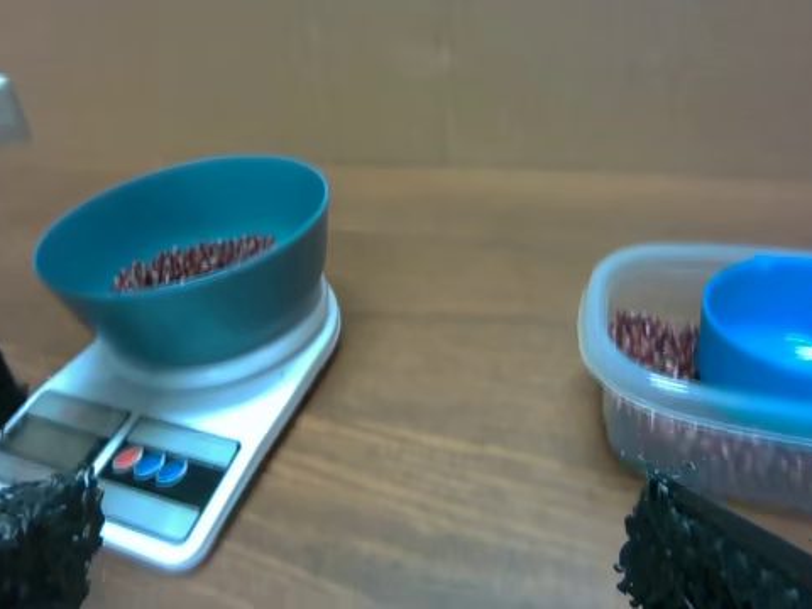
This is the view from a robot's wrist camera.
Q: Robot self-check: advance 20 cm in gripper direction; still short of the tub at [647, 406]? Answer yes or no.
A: No.
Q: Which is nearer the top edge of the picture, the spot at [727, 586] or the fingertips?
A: The fingertips.
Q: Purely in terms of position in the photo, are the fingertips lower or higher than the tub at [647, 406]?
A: Lower.
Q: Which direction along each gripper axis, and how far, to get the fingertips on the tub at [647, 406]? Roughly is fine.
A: 11 cm right / 5 cm down / 11 cm forward.
